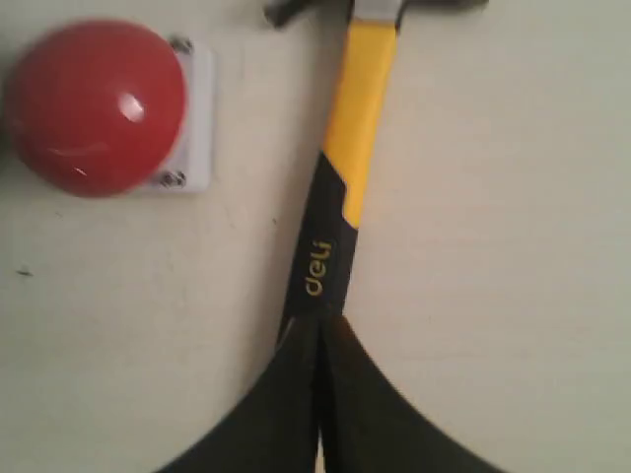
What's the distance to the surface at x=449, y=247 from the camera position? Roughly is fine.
26cm
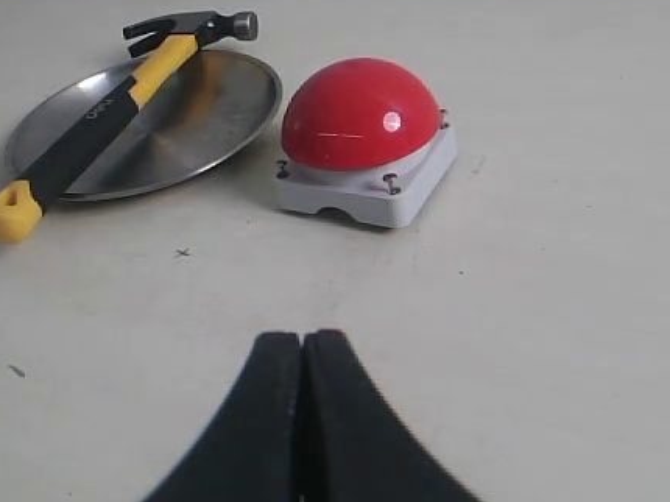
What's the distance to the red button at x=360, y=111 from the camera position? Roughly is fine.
41cm
